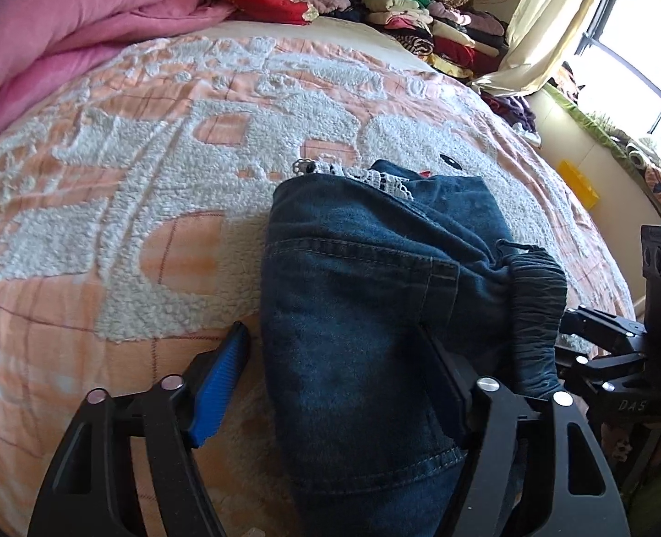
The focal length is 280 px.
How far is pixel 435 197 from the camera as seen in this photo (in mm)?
170

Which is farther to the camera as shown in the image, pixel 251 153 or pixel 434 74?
pixel 434 74

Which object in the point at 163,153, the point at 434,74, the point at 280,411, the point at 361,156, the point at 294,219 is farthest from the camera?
the point at 434,74

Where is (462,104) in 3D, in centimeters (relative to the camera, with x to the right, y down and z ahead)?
(28.7, -35.2, 48.7)

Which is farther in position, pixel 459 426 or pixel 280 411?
pixel 280 411

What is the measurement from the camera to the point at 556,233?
26.9 centimetres

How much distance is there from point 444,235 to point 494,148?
13.80 inches

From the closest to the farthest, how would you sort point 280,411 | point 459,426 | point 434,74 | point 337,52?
point 459,426
point 280,411
point 337,52
point 434,74

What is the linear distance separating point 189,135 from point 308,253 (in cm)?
16.4

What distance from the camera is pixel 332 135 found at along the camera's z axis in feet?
0.775

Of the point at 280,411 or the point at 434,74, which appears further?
the point at 434,74

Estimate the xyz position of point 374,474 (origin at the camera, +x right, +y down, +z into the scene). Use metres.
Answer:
(0.016, 0.072, 0.078)

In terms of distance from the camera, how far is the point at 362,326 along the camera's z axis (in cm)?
10.5

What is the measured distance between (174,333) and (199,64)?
0.364 meters

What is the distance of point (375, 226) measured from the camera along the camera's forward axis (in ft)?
0.396

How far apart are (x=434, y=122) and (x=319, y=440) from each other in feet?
1.324

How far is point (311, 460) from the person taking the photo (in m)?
0.078

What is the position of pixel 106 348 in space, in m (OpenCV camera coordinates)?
(-0.101, 0.037, 0.094)

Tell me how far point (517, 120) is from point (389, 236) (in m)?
1.625

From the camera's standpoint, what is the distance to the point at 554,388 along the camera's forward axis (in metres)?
0.090

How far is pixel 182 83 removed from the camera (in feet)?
0.742

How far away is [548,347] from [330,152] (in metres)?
0.206

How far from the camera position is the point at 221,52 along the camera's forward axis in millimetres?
319
